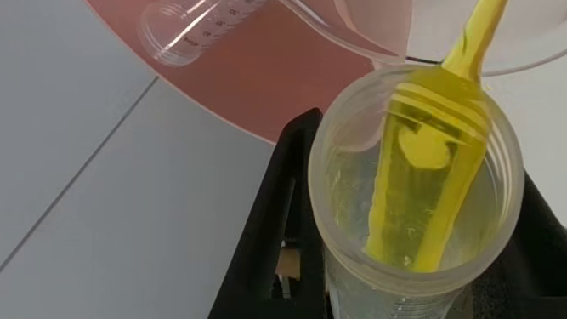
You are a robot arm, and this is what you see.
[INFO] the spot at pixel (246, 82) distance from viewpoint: 27.2 centimetres
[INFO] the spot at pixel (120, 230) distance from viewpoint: 47.1 centimetres
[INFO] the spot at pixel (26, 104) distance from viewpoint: 33.3 centimetres
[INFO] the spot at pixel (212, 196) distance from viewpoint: 59.7 centimetres
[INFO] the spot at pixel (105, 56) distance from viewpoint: 37.1 centimetres
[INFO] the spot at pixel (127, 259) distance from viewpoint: 49.8 centimetres
